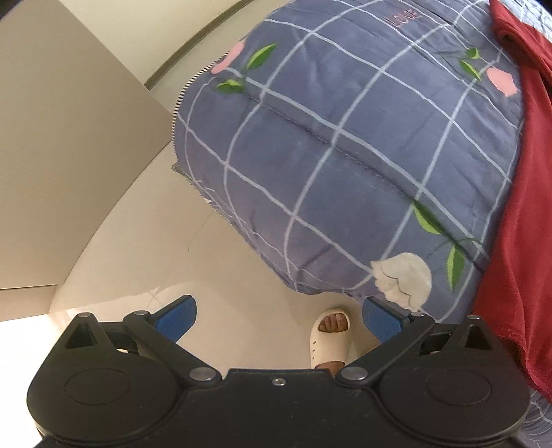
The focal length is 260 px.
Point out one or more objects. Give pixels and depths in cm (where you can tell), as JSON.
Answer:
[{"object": "quilt", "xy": [345, 145], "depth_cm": 16.5}, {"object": "pale floor", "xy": [145, 248], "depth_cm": 77.4}, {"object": "garment", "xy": [520, 214]}, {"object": "white slipper", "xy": [331, 336], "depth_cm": 63.1}]

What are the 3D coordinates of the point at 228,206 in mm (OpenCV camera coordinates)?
(-50, -30, 249)

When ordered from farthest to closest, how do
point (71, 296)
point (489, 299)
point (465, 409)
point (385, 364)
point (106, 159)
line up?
point (71, 296), point (106, 159), point (489, 299), point (385, 364), point (465, 409)

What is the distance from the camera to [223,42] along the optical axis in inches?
30.31

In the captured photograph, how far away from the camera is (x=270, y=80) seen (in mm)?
175

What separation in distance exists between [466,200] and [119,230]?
94.8cm

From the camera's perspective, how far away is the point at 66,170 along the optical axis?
0.494 metres

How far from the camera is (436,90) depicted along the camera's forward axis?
0.161m

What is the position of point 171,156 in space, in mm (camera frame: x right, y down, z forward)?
(-357, -268, 772)

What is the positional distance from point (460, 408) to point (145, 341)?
0.093 meters

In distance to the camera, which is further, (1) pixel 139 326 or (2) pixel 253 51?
(2) pixel 253 51

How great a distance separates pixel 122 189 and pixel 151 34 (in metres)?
0.579

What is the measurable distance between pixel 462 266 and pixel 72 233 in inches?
40.13

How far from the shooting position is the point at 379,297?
182 millimetres

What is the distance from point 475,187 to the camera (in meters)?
0.153

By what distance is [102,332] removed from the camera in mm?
70

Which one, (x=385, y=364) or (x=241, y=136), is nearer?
(x=385, y=364)

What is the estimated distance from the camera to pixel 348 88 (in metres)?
0.165
